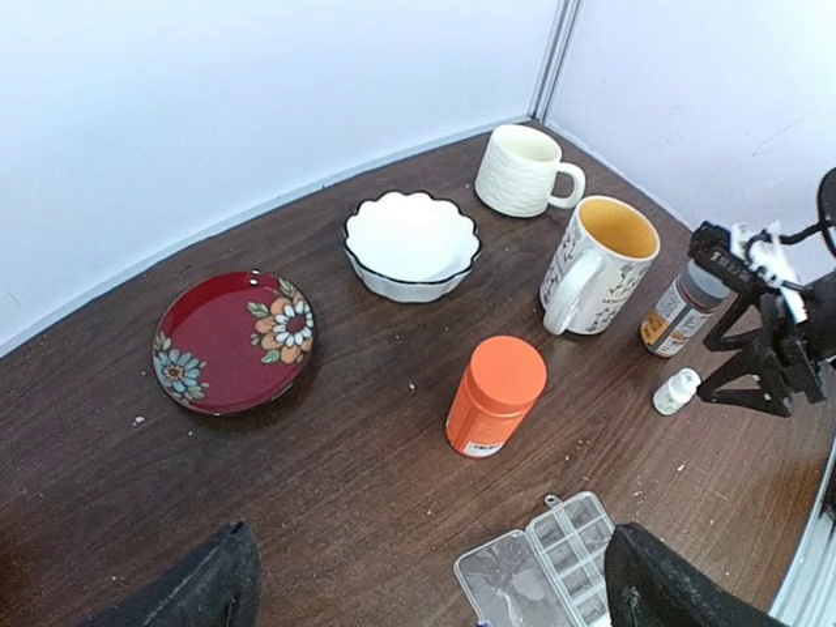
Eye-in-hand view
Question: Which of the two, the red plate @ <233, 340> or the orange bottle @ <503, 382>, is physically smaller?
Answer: the orange bottle

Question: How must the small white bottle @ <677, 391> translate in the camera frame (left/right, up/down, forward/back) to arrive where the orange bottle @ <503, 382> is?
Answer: left: 18.8 centimetres, up: 2.6 centimetres, back: 9.3 centimetres

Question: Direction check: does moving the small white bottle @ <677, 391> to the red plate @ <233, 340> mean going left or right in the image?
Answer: left

